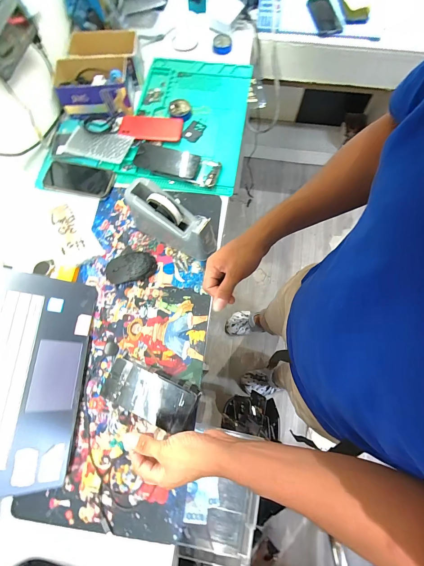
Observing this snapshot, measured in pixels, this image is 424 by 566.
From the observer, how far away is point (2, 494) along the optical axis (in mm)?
418

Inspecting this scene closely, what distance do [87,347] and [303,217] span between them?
0.469 metres

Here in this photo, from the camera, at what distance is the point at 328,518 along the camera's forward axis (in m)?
0.287

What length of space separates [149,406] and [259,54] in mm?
1058

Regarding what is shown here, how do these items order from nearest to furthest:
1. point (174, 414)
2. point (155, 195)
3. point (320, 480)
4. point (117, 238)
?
point (320, 480) → point (174, 414) → point (155, 195) → point (117, 238)

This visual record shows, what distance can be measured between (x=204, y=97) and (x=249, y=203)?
0.819 metres

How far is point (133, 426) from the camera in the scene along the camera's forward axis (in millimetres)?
511

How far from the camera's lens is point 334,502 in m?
0.289

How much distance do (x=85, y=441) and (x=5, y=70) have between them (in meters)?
0.747

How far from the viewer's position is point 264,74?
94.4 centimetres

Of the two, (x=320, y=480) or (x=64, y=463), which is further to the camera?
(x=64, y=463)

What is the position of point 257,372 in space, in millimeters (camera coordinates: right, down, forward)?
(204, 399, 1222)

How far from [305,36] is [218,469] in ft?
3.773

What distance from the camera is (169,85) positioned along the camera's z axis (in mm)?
803

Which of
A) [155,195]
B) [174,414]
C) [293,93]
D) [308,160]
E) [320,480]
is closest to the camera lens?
[320,480]

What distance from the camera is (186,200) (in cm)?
66.6

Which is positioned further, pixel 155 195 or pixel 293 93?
pixel 293 93

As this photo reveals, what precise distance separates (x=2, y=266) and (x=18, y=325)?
0.111 metres

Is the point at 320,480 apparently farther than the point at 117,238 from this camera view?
No

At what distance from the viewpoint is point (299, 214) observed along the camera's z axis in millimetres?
412

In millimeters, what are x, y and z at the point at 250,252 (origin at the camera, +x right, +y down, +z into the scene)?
(57, -45, 402)

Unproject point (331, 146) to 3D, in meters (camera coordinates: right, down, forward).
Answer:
(0.677, -0.771, 1.546)

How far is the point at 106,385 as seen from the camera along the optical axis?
1.593 feet
